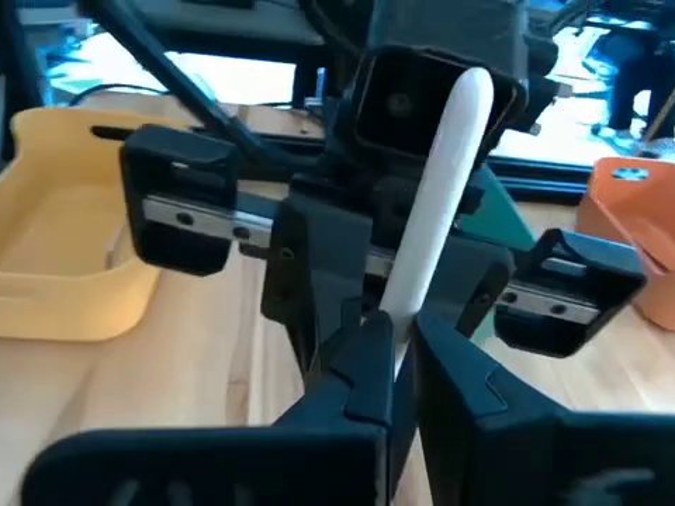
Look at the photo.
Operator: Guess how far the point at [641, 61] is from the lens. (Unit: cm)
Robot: 253 cm.
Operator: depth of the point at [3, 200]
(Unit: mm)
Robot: 376 mm.
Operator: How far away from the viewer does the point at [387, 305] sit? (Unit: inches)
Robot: 4 in.
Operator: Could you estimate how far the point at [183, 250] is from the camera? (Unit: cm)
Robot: 18 cm.
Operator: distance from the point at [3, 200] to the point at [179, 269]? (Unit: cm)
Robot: 29 cm.
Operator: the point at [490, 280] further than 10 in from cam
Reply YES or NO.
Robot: NO.
